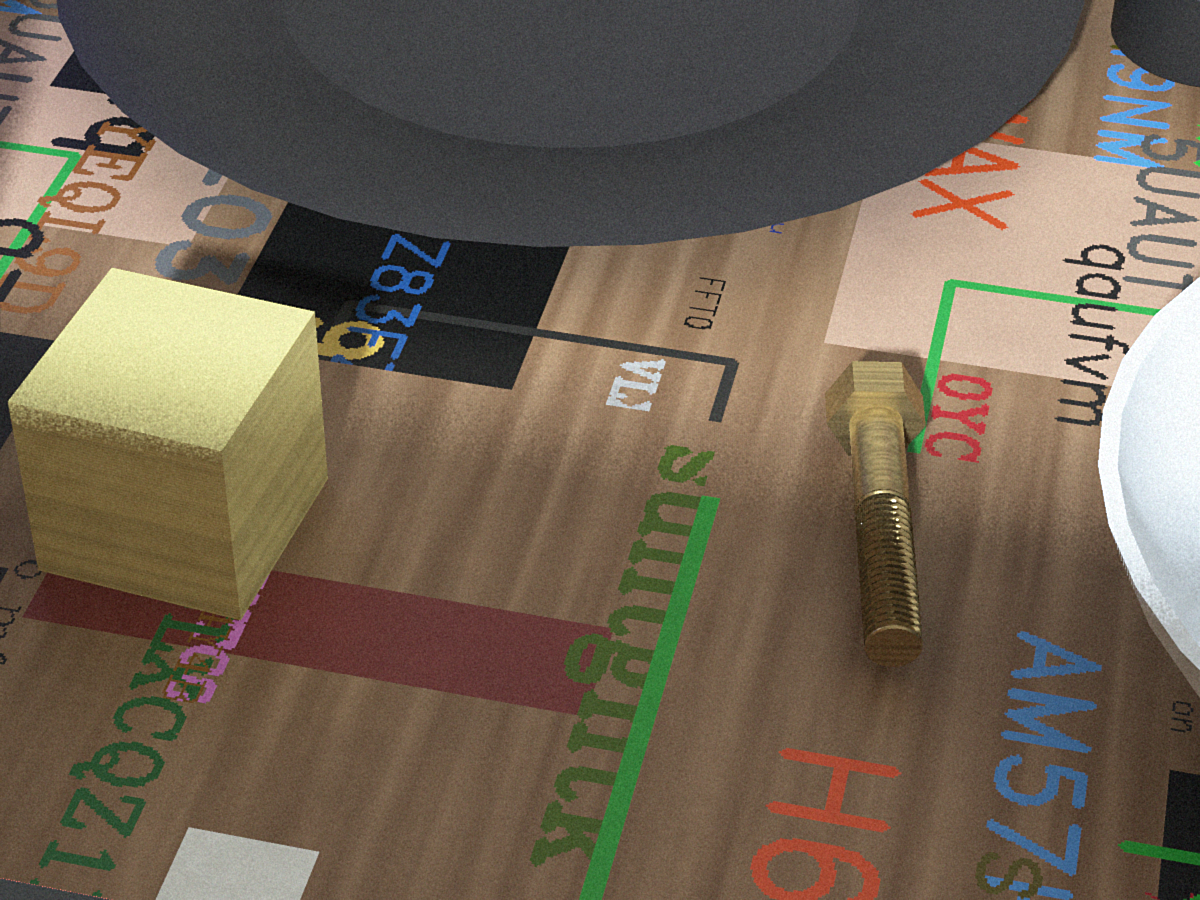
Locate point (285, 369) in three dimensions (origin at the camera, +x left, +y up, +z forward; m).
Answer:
(0.053, 0.014, 0.448)

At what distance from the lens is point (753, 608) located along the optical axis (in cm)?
45.7

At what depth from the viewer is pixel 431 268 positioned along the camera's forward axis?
0.529 m

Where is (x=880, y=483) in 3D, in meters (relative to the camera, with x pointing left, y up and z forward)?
(-0.049, -0.006, 0.463)

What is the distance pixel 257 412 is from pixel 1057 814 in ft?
0.479

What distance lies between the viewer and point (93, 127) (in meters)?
0.565

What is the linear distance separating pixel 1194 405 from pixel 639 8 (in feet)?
0.628

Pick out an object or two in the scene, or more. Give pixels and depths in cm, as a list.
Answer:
- bolt (883,515): 45.7 cm

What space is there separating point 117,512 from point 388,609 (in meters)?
0.049

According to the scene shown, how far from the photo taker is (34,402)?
437 mm

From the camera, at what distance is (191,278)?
52.6 centimetres

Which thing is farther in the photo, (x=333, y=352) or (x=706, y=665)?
(x=333, y=352)

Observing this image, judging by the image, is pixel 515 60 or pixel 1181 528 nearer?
pixel 1181 528

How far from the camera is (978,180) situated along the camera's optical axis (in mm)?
553

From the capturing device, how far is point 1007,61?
1.846ft

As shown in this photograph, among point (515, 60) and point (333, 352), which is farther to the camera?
point (515, 60)

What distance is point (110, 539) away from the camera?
0.451m

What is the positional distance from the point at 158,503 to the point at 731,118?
0.580 feet
